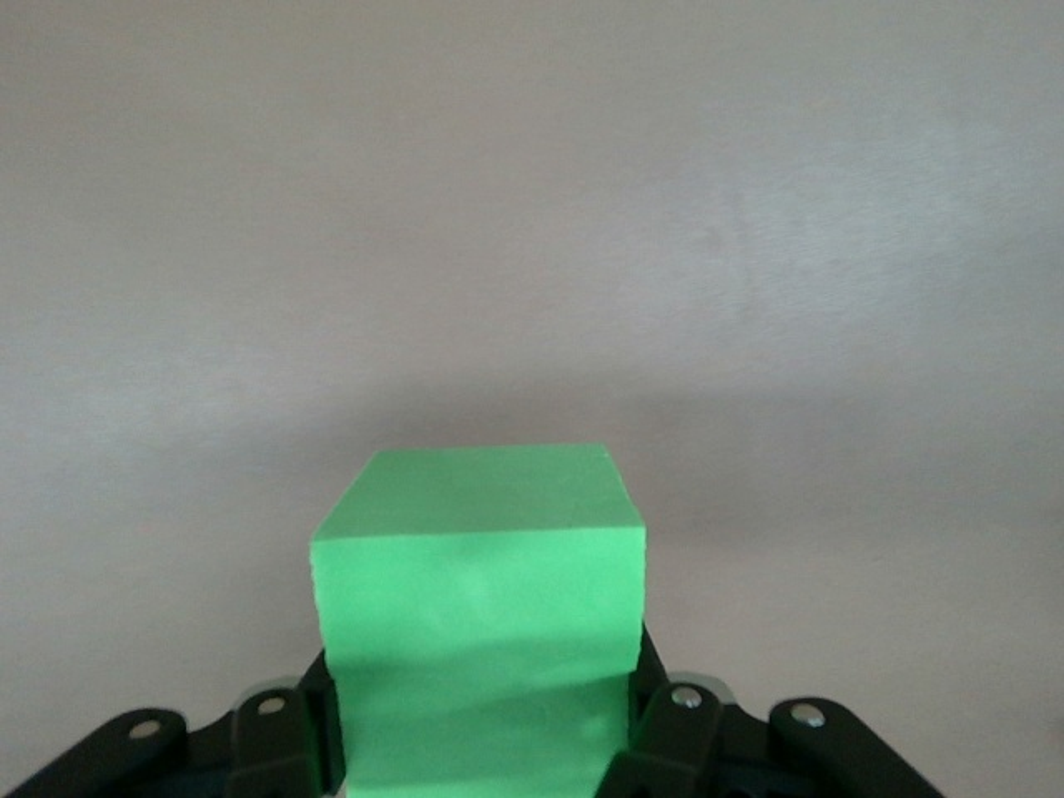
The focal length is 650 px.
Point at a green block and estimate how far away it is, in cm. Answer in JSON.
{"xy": [477, 572], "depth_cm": 11.5}
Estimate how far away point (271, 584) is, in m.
0.288
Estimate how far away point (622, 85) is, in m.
0.251
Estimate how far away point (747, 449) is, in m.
0.260
